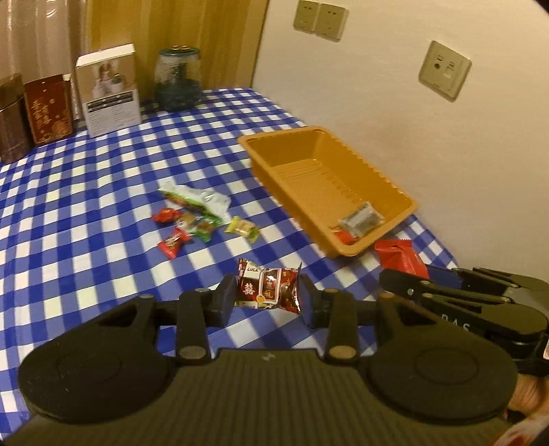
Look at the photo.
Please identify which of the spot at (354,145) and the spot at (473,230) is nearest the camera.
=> the spot at (473,230)
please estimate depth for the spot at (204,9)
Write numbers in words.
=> fifty centimetres
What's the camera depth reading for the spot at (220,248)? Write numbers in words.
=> thirty-four centimetres
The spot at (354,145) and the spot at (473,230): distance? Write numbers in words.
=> thirty-two centimetres
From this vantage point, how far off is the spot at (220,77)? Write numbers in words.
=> seventy centimetres
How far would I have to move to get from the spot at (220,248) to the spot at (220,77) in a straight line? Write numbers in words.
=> sixty centimetres
